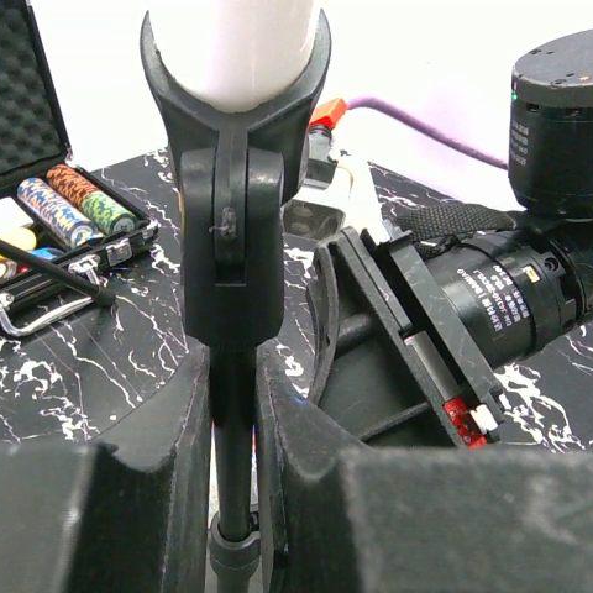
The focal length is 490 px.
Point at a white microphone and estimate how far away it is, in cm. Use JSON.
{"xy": [234, 52], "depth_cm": 8.6}
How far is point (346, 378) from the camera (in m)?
0.190
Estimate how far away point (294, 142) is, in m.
0.099
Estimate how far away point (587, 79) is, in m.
0.159
